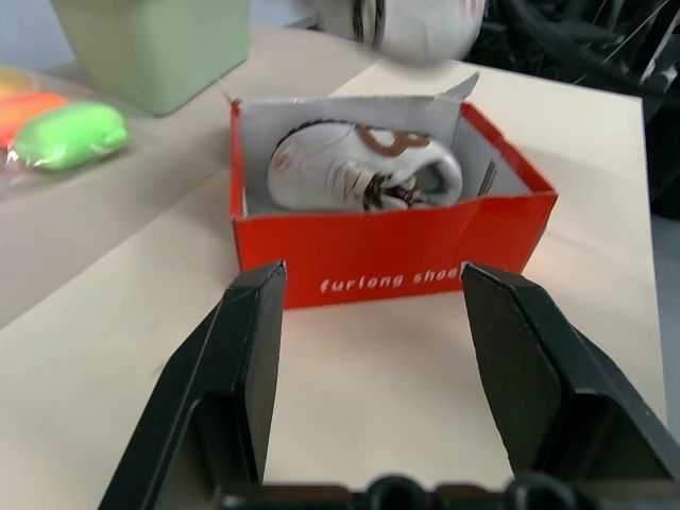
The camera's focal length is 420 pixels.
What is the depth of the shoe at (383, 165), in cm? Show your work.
True span ≈ 14.4 cm
Edges: (270, 165), (459, 165)
Span in pixels = 459 - 270 = 189 px
Depth = focal length × true span / span in pixels = 420 × 14.4 / 189 = 32.0 cm
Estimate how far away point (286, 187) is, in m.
0.321
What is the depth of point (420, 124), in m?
0.371
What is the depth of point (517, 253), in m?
0.272
